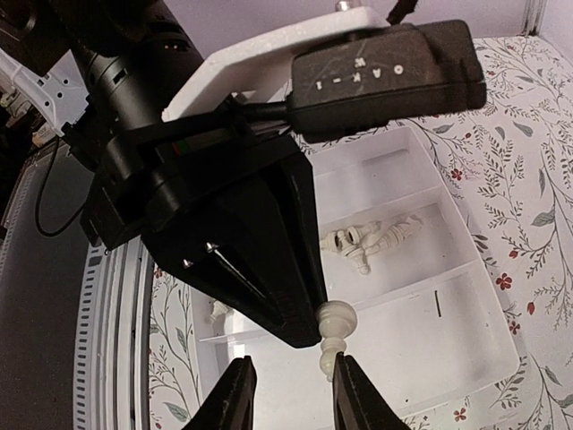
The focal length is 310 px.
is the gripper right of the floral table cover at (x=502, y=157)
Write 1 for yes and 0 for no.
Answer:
0
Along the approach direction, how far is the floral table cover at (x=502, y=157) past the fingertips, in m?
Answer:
0.231 meters
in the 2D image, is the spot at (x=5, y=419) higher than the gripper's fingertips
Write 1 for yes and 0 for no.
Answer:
0
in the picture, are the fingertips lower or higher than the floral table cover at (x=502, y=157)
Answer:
lower
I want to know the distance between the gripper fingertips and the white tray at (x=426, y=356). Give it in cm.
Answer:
19.4 centimeters
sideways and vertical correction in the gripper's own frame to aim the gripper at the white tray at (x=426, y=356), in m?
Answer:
right: 0.120 meters; down: 0.123 meters
